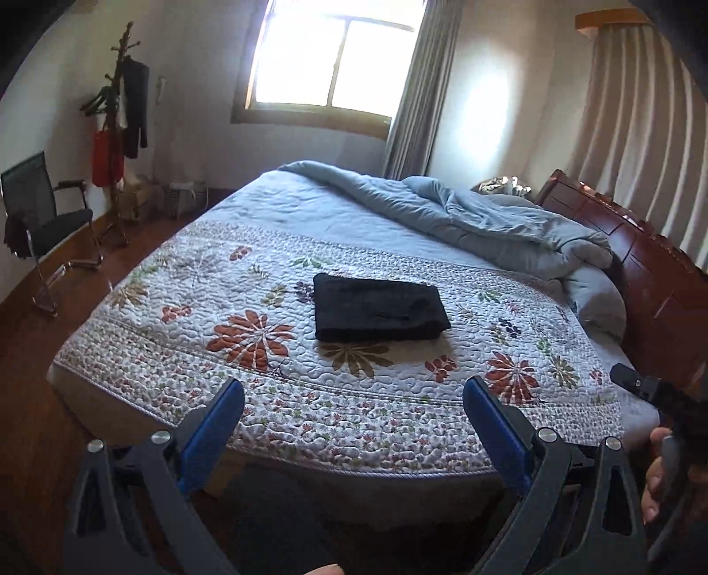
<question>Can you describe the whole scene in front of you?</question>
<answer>I see a bedroom with a large bed covered by a floral quilted spread, with a folded black cloth item lying on it and a rumpled pale blue duvet near the wooden headboard. A bright window with a grey curtain is at the back, and a black chair and a coat stand with things hanging on it are on the left. Two gripper jaws with blue pads are in the foreground, and part of a hand holding a black device shows at the right edge.</answer>
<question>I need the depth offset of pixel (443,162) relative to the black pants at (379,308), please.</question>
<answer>52.3 inches</answer>
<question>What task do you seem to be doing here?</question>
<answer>I seem to be folding a black garment on the bed.</answer>
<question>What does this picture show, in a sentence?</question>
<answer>It shows a bedroom where a folded black cloth item lies on a bed with a floral quilted cover, seen from behind a pair of gripper jaws.</answer>
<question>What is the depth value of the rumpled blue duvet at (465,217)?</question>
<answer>46.4 inches</answer>
